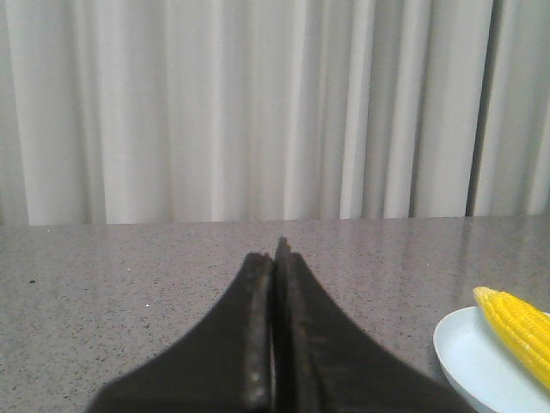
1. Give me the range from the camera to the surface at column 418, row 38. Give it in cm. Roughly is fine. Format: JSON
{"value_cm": 72}
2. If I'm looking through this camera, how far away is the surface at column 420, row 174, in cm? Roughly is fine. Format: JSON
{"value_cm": 82}
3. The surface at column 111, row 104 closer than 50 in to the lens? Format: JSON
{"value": true}
